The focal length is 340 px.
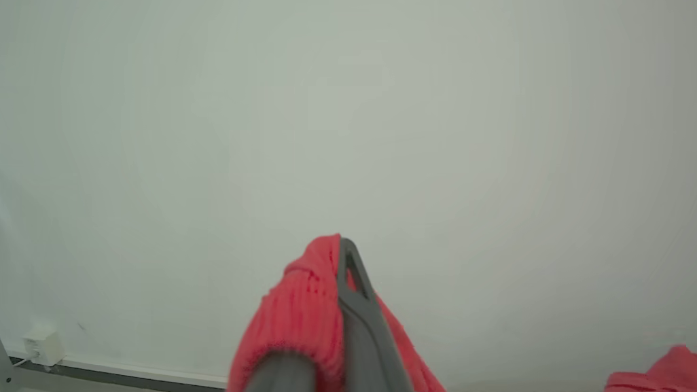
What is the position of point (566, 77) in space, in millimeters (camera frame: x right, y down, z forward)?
(317, -171, 496)

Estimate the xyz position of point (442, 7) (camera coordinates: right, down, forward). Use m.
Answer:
(0.137, -0.275, 0.507)

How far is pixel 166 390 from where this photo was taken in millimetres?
811

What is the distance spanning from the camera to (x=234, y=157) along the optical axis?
0.624 m

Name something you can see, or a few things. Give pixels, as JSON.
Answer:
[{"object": "red fabric", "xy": [305, 316]}]

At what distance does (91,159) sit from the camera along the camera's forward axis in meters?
0.686

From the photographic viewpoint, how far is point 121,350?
0.815 metres

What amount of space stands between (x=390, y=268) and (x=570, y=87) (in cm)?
40.2

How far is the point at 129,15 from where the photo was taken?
594 millimetres

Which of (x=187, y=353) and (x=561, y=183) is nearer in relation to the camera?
(x=561, y=183)

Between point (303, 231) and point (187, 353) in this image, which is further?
point (187, 353)

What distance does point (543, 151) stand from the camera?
525mm

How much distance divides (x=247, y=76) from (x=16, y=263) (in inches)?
33.25

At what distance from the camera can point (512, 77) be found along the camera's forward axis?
510mm

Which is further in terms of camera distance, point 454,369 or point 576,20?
point 454,369

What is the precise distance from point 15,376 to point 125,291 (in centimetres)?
37.0

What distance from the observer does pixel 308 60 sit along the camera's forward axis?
0.560m

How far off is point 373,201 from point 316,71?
0.779 ft
